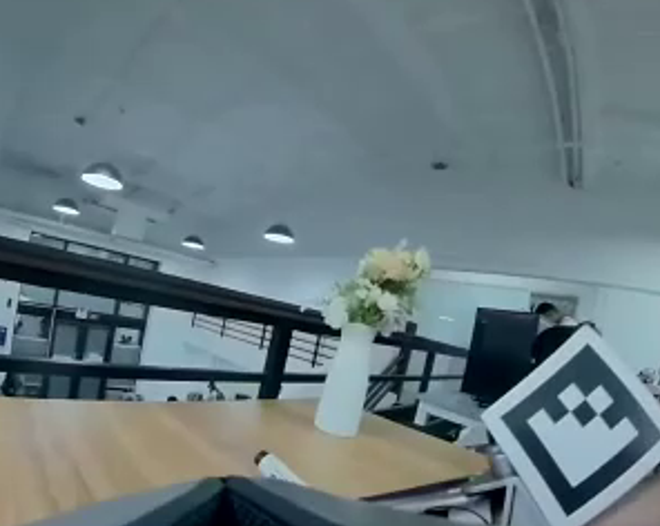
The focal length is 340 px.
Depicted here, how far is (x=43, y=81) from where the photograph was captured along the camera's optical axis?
8.670 feet

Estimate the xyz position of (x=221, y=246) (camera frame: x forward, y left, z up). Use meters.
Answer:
(6.797, 2.212, 0.390)

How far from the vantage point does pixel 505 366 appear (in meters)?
1.67

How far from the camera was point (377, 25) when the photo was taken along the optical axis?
277.9 centimetres

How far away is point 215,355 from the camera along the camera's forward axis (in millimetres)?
6755

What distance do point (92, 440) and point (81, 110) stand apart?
4.54 metres

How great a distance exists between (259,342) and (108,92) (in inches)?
202.32

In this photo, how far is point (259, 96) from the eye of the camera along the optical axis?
11.999 ft

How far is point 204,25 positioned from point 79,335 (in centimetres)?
602.7

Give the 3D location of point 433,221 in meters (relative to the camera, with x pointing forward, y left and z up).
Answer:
(5.389, -1.588, 0.637)

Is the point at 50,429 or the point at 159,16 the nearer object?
the point at 50,429

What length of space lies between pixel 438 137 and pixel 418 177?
97.3 cm

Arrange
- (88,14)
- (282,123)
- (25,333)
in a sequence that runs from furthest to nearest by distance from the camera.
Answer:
(25,333) → (282,123) → (88,14)

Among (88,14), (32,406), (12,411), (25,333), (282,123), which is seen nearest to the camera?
(12,411)

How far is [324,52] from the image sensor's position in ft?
10.14

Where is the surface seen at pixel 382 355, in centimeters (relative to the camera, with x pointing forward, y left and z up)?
(473.9, -76.5, -127.0)

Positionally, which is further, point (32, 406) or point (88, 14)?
point (88, 14)

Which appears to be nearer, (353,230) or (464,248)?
(464,248)

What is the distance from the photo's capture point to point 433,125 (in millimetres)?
4055

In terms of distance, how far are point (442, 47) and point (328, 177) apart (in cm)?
268.9

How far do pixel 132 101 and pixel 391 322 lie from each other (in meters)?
4.13

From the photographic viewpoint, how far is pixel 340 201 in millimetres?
6058

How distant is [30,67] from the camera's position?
2.39 m
